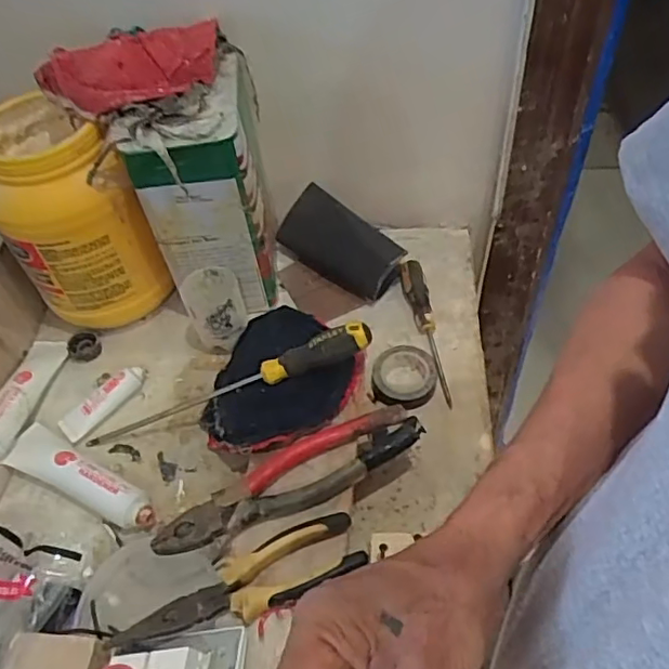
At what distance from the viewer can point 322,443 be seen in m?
0.530

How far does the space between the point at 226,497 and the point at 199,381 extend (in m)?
0.184

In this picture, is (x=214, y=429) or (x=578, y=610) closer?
(x=578, y=610)

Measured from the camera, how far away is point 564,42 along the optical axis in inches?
24.46

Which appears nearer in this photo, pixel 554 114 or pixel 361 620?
pixel 361 620

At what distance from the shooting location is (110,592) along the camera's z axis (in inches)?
20.56

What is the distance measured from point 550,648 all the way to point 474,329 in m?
0.416

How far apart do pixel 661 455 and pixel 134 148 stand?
46.9cm

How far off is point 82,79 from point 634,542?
56.1 cm

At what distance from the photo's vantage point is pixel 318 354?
21.79 inches

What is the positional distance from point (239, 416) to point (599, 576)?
1.168 ft

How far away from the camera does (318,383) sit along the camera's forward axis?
22.60 inches

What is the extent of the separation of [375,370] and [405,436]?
0.107 metres

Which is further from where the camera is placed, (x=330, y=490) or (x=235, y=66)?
(x=235, y=66)

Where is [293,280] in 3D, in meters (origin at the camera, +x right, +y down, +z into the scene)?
(-0.048, -0.063, 0.730)

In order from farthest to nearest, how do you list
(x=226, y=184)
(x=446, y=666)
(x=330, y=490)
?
(x=226, y=184), (x=330, y=490), (x=446, y=666)

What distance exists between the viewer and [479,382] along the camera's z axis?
0.631 m

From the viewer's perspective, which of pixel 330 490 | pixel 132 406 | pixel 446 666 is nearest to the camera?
pixel 446 666

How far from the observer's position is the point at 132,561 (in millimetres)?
531

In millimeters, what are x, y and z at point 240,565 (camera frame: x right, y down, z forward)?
(-70, 173, 464)

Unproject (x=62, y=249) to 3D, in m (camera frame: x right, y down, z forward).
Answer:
(-0.263, -0.082, 0.597)

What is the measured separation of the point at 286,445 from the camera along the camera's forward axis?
0.538 metres

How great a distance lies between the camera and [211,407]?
24.27 inches
